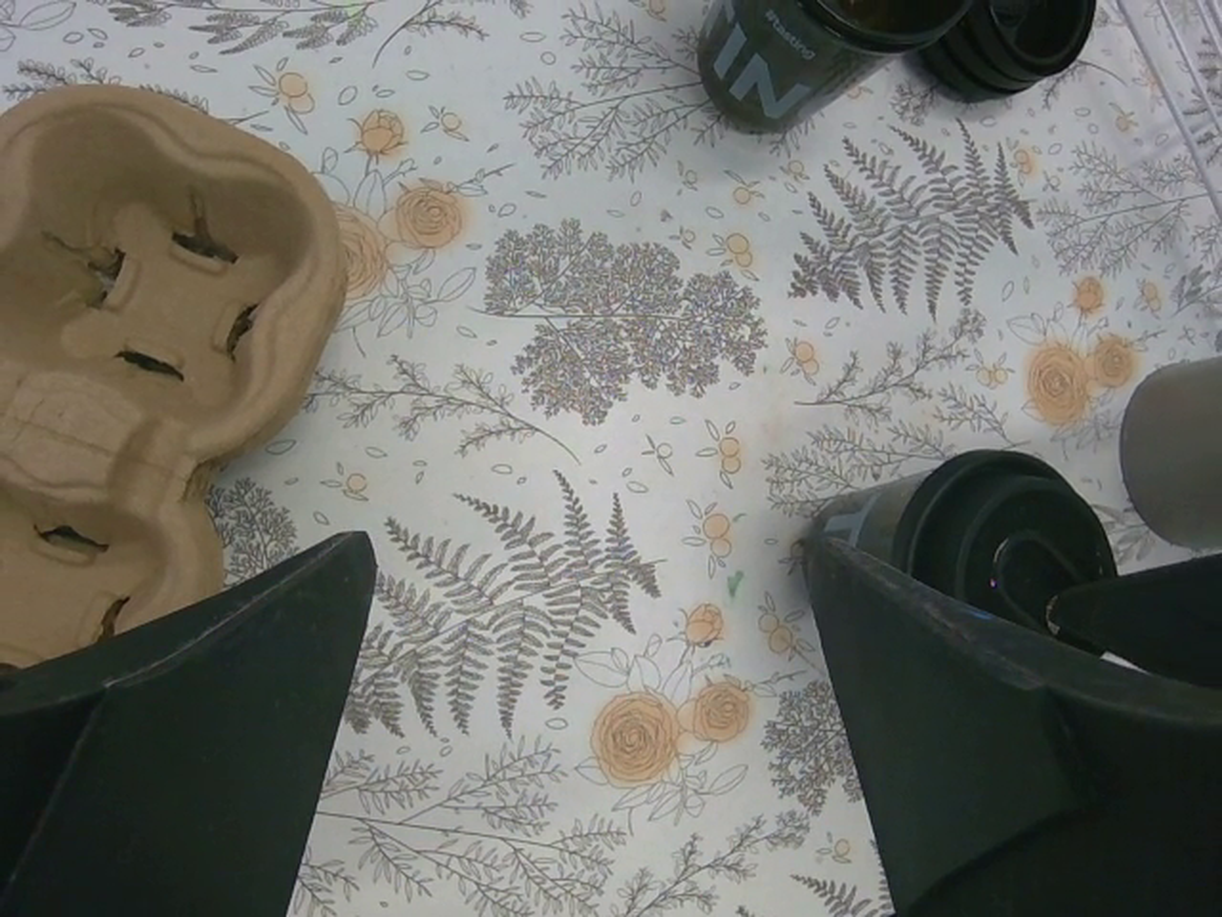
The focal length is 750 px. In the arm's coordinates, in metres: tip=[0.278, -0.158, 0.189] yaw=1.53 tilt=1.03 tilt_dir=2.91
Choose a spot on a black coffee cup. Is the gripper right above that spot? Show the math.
Black coffee cup: pixel (774, 58)
Spot straight below the gripper: (472, 556)
Offset right in the picture ≈ 0.101 m
Offset up in the picture ≈ 0.194 m
Picture right, in the arm's axes = (cos(yaw), sin(yaw)) = (cos(1.53), sin(1.53)) = (0.041, 0.999)
Picture up, in the arm's axes = (-sin(yaw), cos(yaw)) = (-0.999, 0.041)
Move = offset right · picture right + offset up · picture up = 0.101 · (0.041, 0.999) + 0.194 · (-0.999, 0.041) = (-0.190, 0.109) m
New position = tip + move = (0.278, -0.158) + (-0.190, 0.109) = (0.088, -0.049) m
Length of the move = √((-0.190)² + 0.109²) = 0.219 m
Lined up (within 0.02 m)? 0.219 ≥ 0.02, so no
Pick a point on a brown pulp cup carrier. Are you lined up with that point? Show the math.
Brown pulp cup carrier: pixel (172, 256)
Spot straight below the gripper: (472, 556)
Offset right in the picture ≈ -0.113 m
Offset up in the picture ≈ 0.104 m
Picture right, in the arm's axes = (cos(yaw), sin(yaw)) = (cos(1.53), sin(1.53)) = (0.041, 0.999)
Picture up, in the arm's axes = (-sin(yaw), cos(yaw)) = (-0.999, 0.041)
Move = offset right · picture right + offset up · picture up = -0.113 · (0.041, 0.999) + 0.104 · (-0.999, 0.041) = (-0.109, -0.109) m
New position = tip + move = (0.278, -0.158) + (-0.109, -0.109) = (0.169, -0.267) m
Length of the move = √((-0.109)² + (-0.109)²) = 0.154 m
Lined up (within 0.02 m)? 0.154 ≥ 0.02, so no
